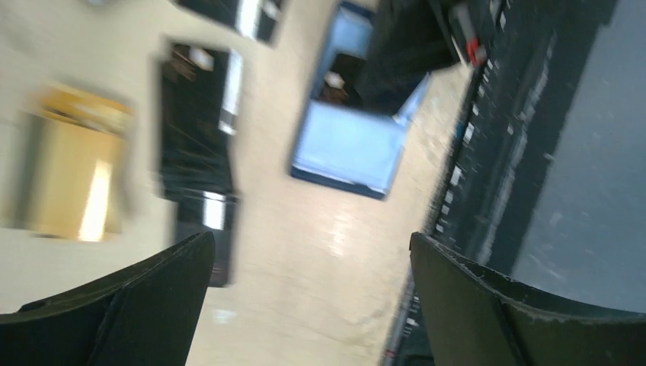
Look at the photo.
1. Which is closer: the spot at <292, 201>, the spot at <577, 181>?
spot at <292, 201>
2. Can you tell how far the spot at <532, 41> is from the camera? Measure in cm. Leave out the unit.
32.9
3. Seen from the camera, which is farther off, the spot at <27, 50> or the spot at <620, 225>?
spot at <620, 225>
